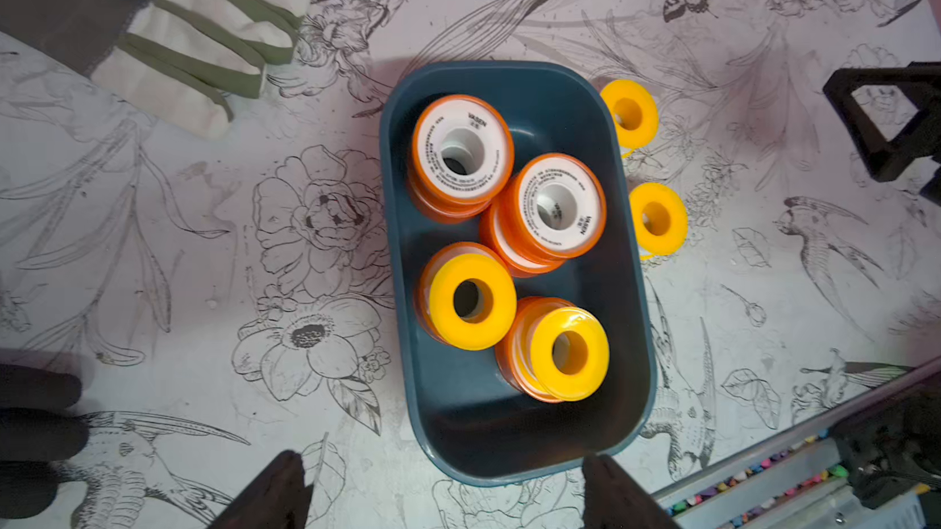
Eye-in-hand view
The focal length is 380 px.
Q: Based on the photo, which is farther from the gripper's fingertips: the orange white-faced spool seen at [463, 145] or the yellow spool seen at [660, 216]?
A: the yellow spool
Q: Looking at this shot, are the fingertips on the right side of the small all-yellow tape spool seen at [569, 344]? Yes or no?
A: no
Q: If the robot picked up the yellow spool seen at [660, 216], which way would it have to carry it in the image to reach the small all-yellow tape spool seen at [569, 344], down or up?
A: down
